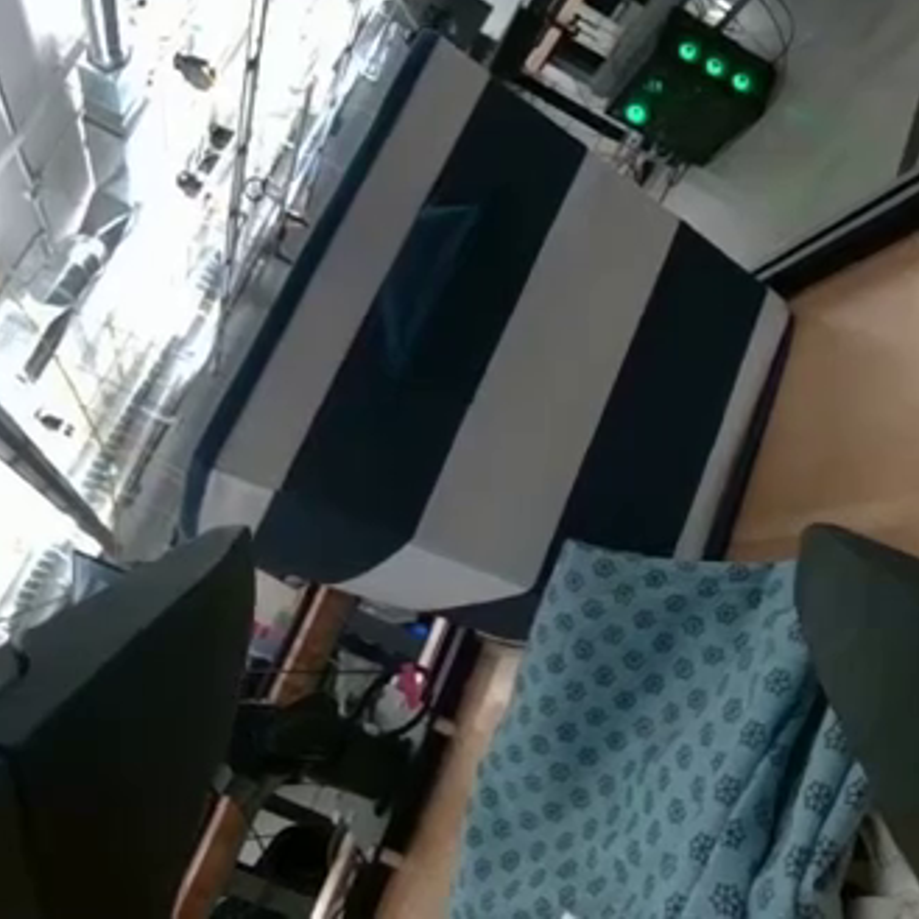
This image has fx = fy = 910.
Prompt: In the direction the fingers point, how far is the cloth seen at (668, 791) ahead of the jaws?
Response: 181 millimeters

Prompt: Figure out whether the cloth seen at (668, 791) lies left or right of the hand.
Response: right

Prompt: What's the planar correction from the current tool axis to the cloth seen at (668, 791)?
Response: right by 73 millimeters, then down by 204 millimeters

